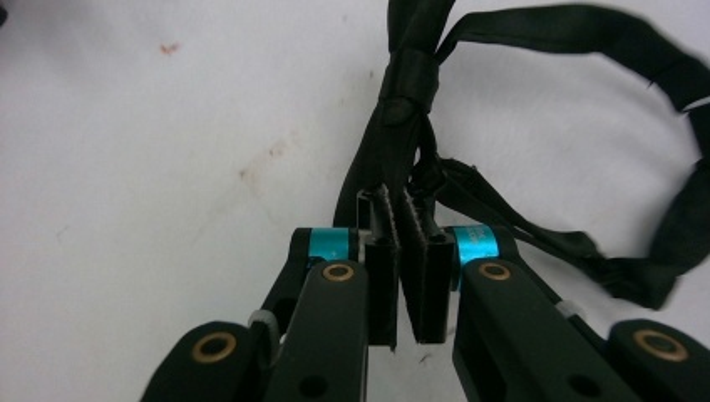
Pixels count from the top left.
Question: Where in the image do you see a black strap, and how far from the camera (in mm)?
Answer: (394, 158), 103mm

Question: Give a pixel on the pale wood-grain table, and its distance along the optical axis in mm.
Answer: not in view

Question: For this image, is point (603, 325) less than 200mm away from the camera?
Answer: yes

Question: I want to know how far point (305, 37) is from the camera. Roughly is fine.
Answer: 179mm

